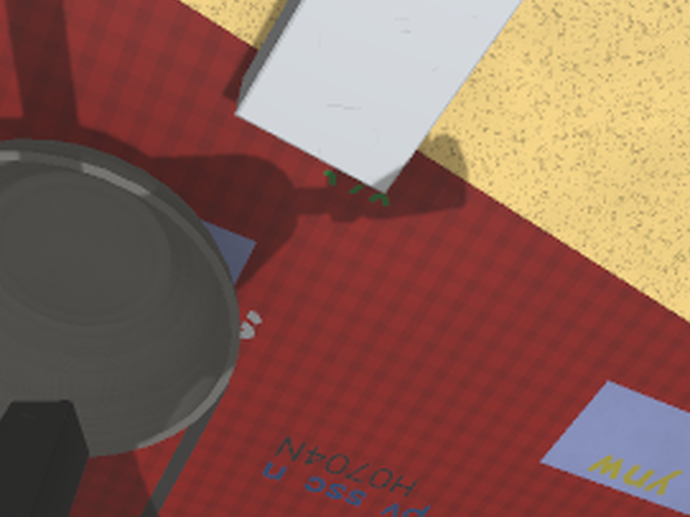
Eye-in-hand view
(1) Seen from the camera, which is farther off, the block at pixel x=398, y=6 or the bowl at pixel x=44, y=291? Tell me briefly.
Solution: the bowl
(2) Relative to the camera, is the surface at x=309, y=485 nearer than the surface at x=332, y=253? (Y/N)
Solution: N
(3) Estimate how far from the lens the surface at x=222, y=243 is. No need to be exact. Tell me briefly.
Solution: That's 33 cm.
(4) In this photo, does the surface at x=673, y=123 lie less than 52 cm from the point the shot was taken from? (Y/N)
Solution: Y
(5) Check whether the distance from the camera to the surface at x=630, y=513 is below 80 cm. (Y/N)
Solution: Y
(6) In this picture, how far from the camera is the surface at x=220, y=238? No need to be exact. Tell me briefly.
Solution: Looks like 33 cm.
